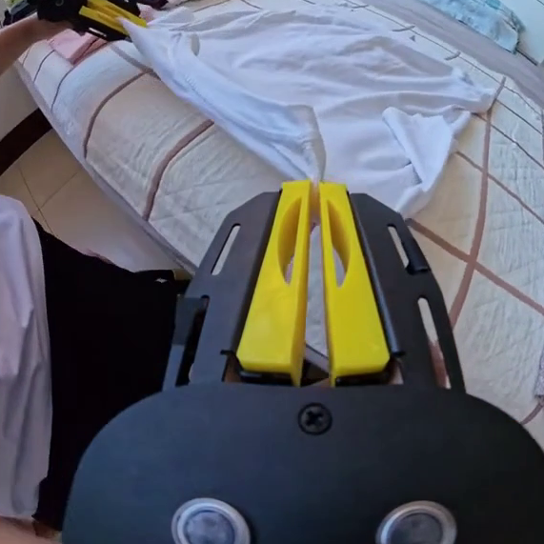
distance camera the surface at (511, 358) 0.226 meters
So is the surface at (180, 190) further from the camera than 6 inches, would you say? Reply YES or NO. YES
